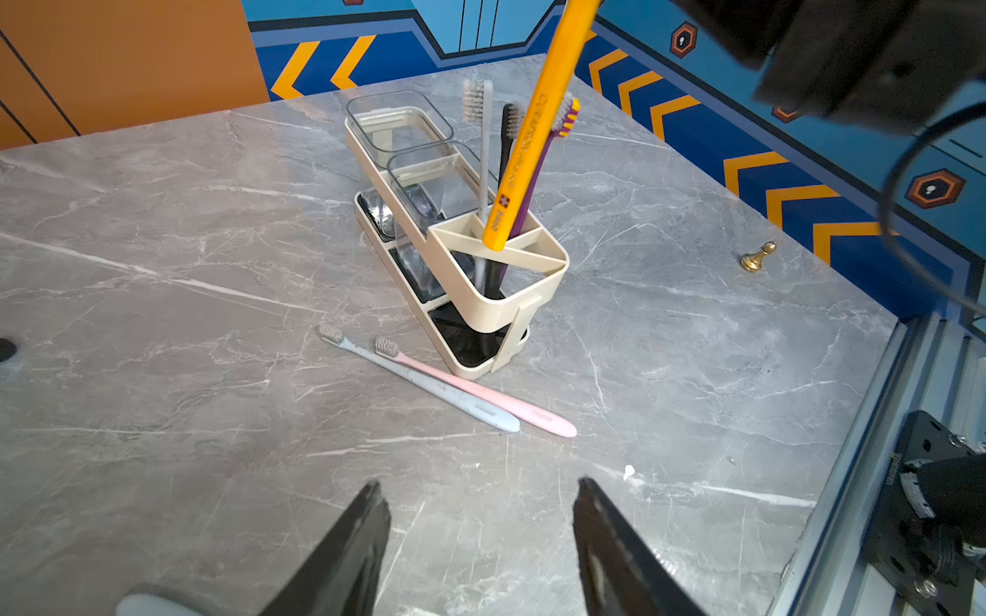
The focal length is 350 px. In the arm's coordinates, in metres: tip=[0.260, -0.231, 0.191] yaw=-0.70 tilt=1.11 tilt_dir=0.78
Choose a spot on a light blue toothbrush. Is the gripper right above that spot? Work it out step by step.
Light blue toothbrush: at (427, 384)
Spot straight below the gripper: (432, 542)
Offset right in the image ≈ -0.013 m
Offset up in the image ≈ 0.103 m
Image right, in the arm's axes = (cos(yaw), sin(yaw)) = (cos(-0.70), sin(-0.70)) = (0.765, -0.644)
Image up, in the arm's axes = (-sin(yaw), cos(yaw)) = (0.644, 0.765)
Move = offset right × image right + offset up × image up = -0.013 × (0.765, -0.644) + 0.103 × (0.644, 0.765) = (0.056, 0.087) m
Target = tip + move = (0.260, -0.231) + (0.056, 0.087) = (0.316, -0.144) m
Length of the move = √(0.056² + 0.087²) = 0.103 m
Lined up (within 0.02 m)? 0.103 ≥ 0.02, so no
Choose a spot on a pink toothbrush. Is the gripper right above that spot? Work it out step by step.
Pink toothbrush: at (480, 391)
Spot straight below the gripper: (432, 542)
Offset right in the image ≈ 0.032 m
Offset up in the image ≈ 0.100 m
Image right, in the arm's axes = (cos(yaw), sin(yaw)) = (cos(-0.70), sin(-0.70)) = (0.765, -0.644)
Image up, in the arm's axes = (-sin(yaw), cos(yaw)) = (0.644, 0.765)
Move = offset right × image right + offset up × image up = 0.032 × (0.765, -0.644) + 0.100 × (0.644, 0.765) = (0.089, 0.056) m
Target = tip + move = (0.260, -0.231) + (0.089, 0.056) = (0.349, -0.175) m
Length of the move = √(0.089² + 0.056²) = 0.105 m
Lined up (within 0.02 m)? 0.105 ≥ 0.02, so no
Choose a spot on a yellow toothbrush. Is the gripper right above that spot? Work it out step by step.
Yellow toothbrush: at (533, 134)
Spot straight below the gripper: (432, 542)
Offset right in the image ≈ 0.021 m
Offset up in the image ≈ 0.140 m
Image right, in the arm's axes = (cos(yaw), sin(yaw)) = (cos(-0.70), sin(-0.70)) = (0.765, -0.644)
Image up, in the arm's axes = (-sin(yaw), cos(yaw)) = (0.644, 0.765)
Move = offset right × image right + offset up × image up = 0.021 × (0.765, -0.644) + 0.140 × (0.644, 0.765) = (0.106, 0.094) m
Target = tip + move = (0.260, -0.231) + (0.106, 0.094) = (0.366, -0.137) m
Length of the move = √(0.106² + 0.094²) = 0.142 m
Lined up (within 0.02 m)? 0.142 ≥ 0.02, so no
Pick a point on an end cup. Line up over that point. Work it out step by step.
End cup: at (399, 127)
Spot straight below the gripper: (432, 542)
Offset right in the image ≈ -0.064 m
Offset up in the image ≈ 0.301 m
Image right, in the arm's axes = (cos(yaw), sin(yaw)) = (cos(-0.70), sin(-0.70)) = (0.765, -0.644)
Image up, in the arm's axes = (-sin(yaw), cos(yaw)) = (0.644, 0.765)
Move = offset right × image right + offset up × image up = -0.064 × (0.765, -0.644) + 0.301 × (0.644, 0.765) = (0.145, 0.271) m
Target = tip + move = (0.260, -0.231) + (0.145, 0.271) = (0.405, 0.040) m
Length of the move = √(0.145² + 0.271²) = 0.307 m
Lined up before the move (within 0.02 m)? 0.307 ≥ 0.02, so no
